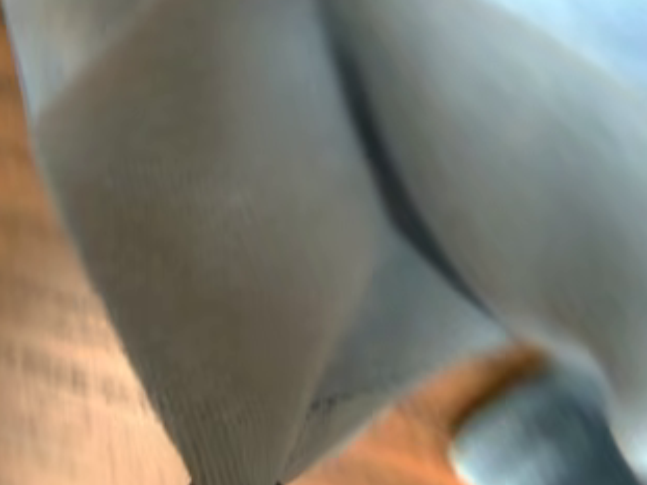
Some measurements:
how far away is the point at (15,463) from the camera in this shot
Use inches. It's 5.2 inches away.
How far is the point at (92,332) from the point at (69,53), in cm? 5.1 centimeters or so.
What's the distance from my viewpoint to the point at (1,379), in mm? Looks like 126 millimeters.
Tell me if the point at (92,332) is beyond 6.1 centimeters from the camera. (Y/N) Y.
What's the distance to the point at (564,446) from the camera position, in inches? It's about 5.3 inches away.
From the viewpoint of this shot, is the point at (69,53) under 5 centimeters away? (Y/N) N.
